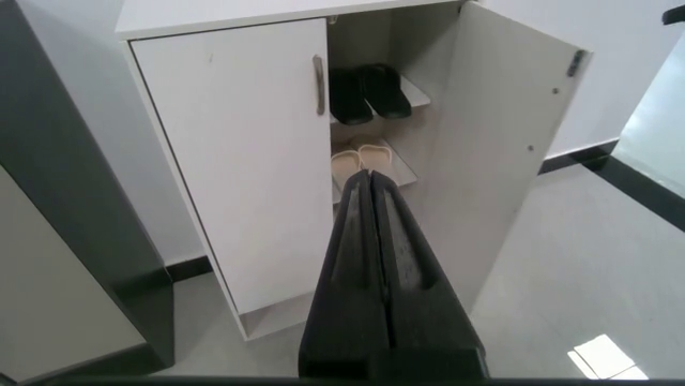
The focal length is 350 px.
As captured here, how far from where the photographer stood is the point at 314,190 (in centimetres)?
63.7

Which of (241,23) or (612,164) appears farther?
(612,164)

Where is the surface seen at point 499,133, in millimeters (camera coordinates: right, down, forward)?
(249, -101, 556)

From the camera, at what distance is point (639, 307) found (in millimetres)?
971

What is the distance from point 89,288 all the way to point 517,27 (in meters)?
0.777

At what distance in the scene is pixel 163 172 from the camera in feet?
2.649

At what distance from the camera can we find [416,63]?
0.687 meters

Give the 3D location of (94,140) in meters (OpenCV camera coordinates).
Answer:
(-0.484, -0.113, 0.705)

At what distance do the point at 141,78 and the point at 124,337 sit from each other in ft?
1.799

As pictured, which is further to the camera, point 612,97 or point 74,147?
point 612,97

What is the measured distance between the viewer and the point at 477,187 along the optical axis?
0.638 m

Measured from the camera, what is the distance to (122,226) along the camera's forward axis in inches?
29.52

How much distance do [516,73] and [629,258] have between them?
0.926 metres

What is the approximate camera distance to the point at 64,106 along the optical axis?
61.7 centimetres

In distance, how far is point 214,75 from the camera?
1.492 feet

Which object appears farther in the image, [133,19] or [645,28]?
[645,28]

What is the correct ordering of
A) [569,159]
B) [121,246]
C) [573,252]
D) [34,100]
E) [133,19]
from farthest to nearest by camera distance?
[569,159] → [573,252] → [121,246] → [34,100] → [133,19]

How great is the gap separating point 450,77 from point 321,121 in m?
0.242

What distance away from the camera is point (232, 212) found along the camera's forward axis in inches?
23.92

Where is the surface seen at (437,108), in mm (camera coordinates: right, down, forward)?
(181, -166, 663)

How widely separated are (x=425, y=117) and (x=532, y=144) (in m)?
0.239

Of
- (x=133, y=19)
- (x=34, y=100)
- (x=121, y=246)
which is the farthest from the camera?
(x=121, y=246)

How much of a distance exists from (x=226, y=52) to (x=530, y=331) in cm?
94.3
